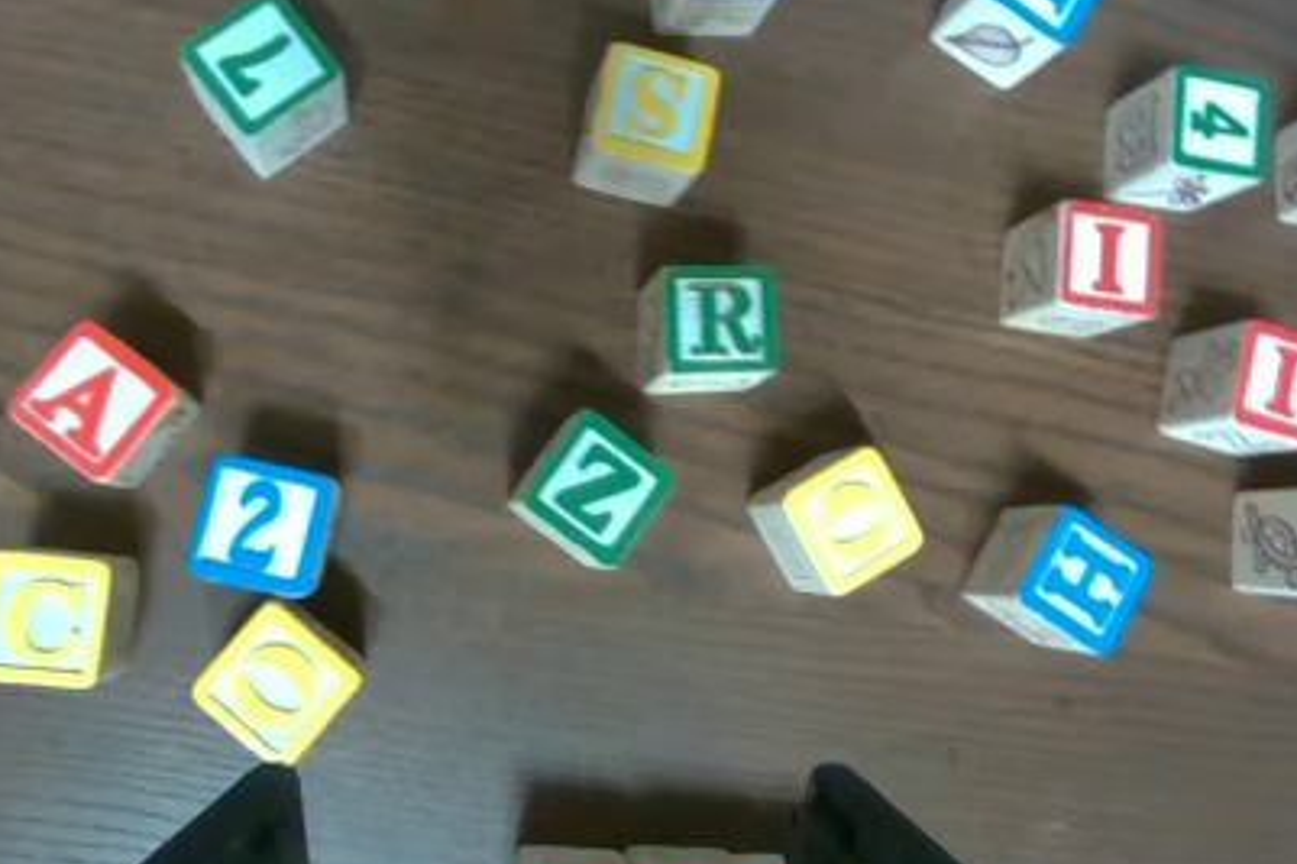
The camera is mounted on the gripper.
Please say which way the yellow-faced cube at <279, 684> must be moved horizontally for it to be centred in this photo. right
Is the yellow-faced cube at <279, 684> too big across to fit between gripper fingers set to 5.7 centimeters? True or false? false
